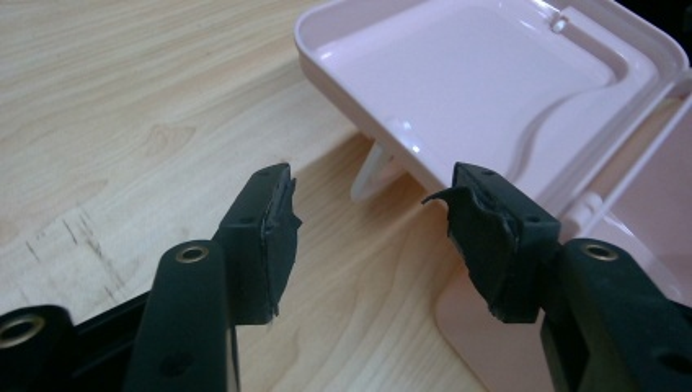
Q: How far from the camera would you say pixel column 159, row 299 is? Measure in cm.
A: 6.1cm
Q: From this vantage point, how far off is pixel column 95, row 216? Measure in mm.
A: 217mm
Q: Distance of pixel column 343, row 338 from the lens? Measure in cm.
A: 22.5cm
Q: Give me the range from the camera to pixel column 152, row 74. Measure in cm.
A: 26.5cm
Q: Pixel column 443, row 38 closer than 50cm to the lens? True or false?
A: True
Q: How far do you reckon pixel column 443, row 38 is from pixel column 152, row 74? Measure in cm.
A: 21.3cm
